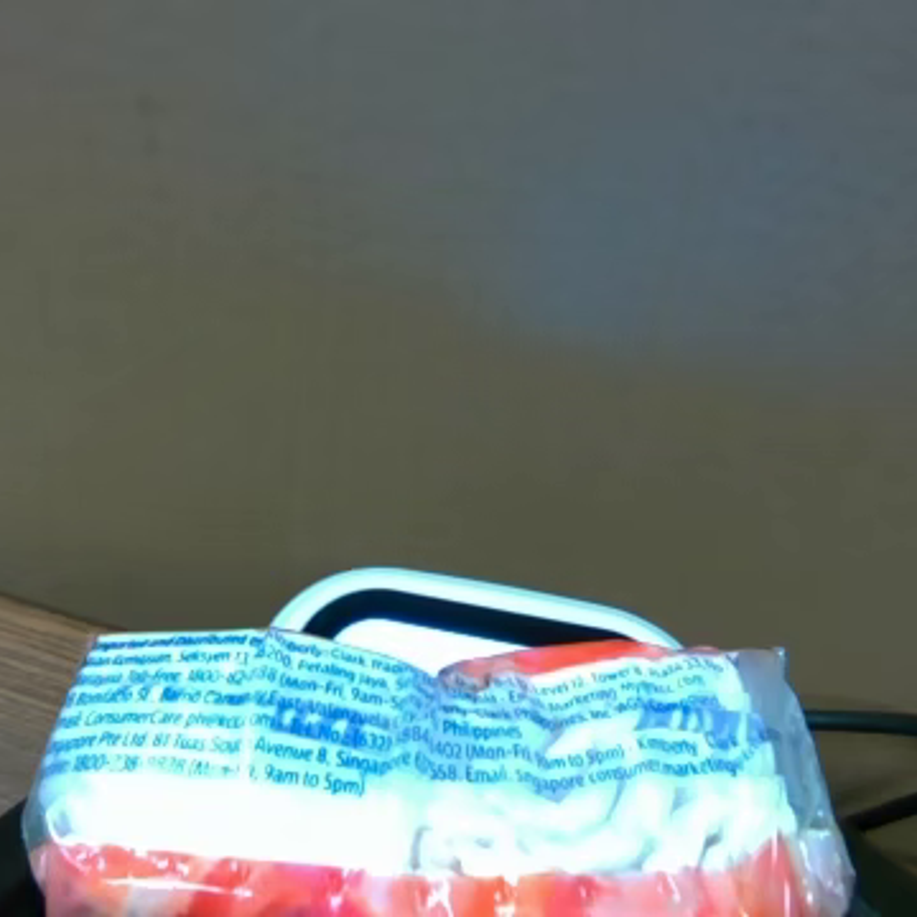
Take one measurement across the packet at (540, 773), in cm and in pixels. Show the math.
Physical size ≈ 6.3 cm
Endpoints: (39, 773), (818, 773)
Size in the image = 818 − 39 = 779 px
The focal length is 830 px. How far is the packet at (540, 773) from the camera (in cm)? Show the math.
Distance = focal length × physical size ÷ size in the image = 830 × 6.3 ÷ 779 = 6.7 cm
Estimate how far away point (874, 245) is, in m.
0.167
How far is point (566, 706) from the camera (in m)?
0.070
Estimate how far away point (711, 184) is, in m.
0.170
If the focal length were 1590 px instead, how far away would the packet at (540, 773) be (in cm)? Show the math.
Distance = focal length × physical size ÷ size in the image = 1590 × 6.3 ÷ 779 = 12.9 cm
